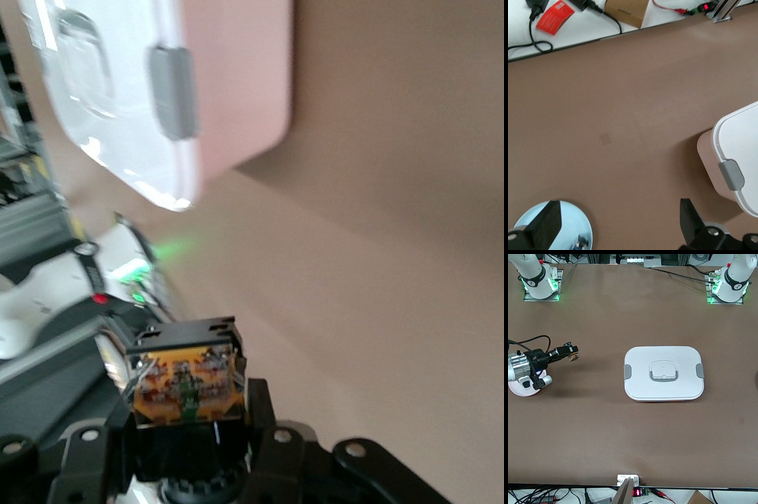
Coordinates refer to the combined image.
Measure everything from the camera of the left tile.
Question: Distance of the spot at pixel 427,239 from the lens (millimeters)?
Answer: 366 millimeters

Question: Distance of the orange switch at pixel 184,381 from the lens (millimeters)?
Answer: 136 millimeters

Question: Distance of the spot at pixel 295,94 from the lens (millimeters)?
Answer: 410 millimeters

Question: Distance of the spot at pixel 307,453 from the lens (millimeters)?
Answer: 115 millimeters

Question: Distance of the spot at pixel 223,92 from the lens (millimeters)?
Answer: 333 millimeters

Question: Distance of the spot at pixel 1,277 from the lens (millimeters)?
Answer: 914 millimeters

